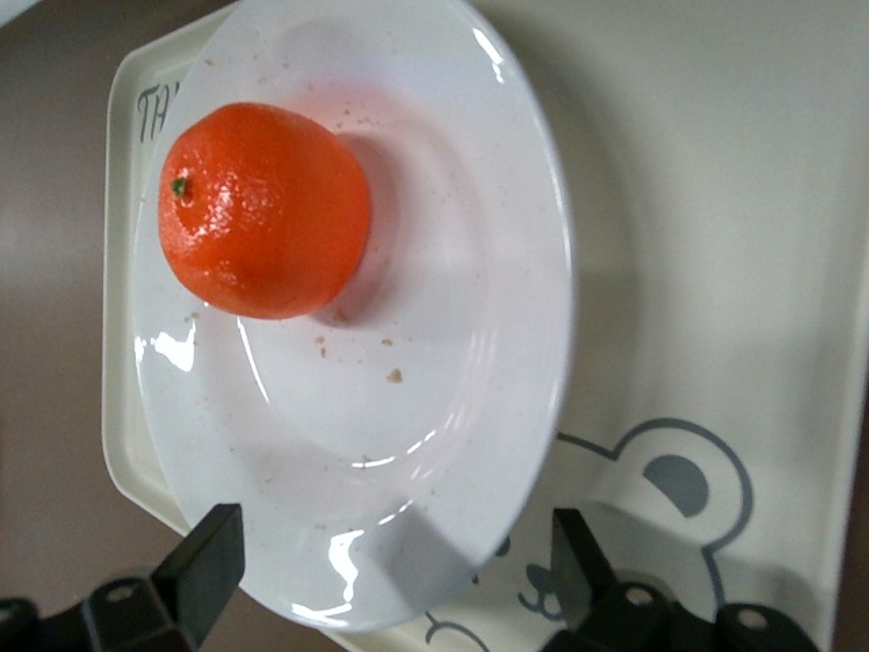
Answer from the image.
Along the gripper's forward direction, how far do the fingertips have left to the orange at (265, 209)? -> 0.008 m along the approach axis.
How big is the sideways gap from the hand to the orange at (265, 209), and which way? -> For the orange at (265, 209): 0.042 m to the left.
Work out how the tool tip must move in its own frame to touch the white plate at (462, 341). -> Using the gripper's own axes, the move from the fingertips to the white plate at (462, 341) is 0.019 m to the right, 0.053 m up and 0.018 m forward.
